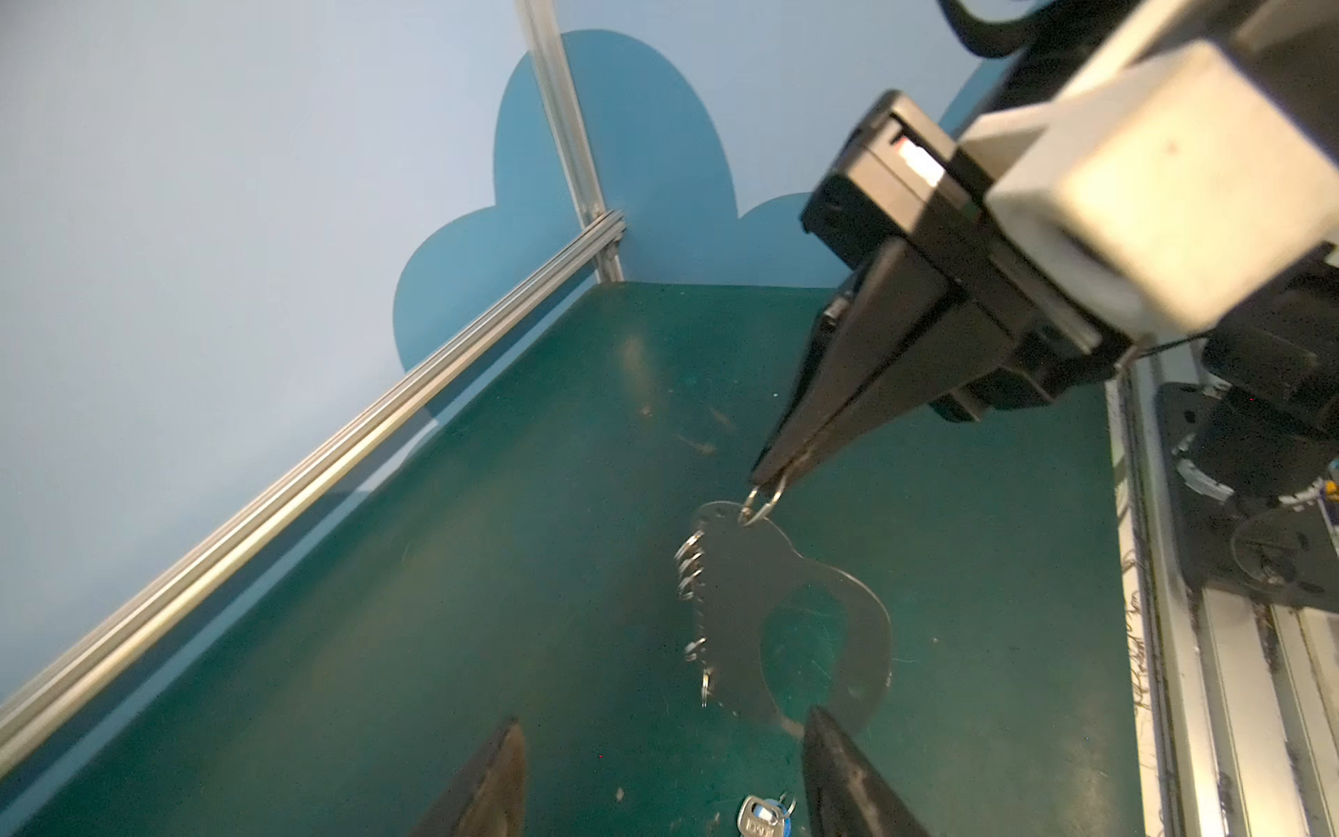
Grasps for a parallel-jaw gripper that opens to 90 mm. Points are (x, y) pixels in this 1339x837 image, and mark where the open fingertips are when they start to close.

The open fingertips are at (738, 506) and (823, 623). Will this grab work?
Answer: Yes

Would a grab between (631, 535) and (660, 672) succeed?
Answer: No

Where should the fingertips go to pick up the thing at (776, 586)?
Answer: [[660, 574], [856, 515]]

